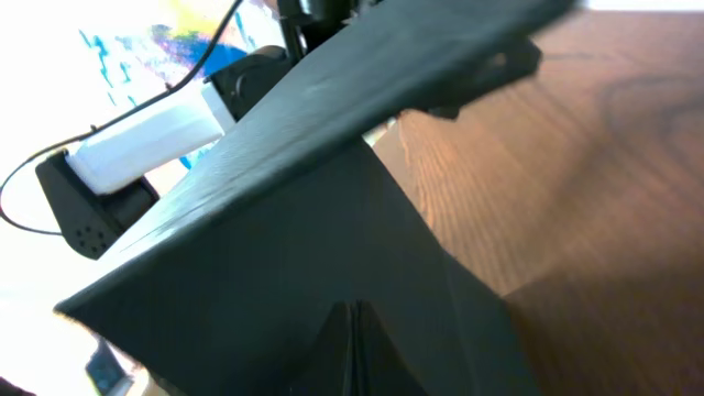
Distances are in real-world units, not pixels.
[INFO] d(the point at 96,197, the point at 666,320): 47.8 cm
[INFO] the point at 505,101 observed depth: 52.8 cm
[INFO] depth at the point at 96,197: 36.3 cm
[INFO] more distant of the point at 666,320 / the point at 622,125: the point at 622,125
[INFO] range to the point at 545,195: 34.9 cm
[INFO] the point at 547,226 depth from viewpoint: 32.4 cm
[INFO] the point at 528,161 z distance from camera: 40.1 cm
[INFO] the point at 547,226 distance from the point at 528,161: 10.5 cm
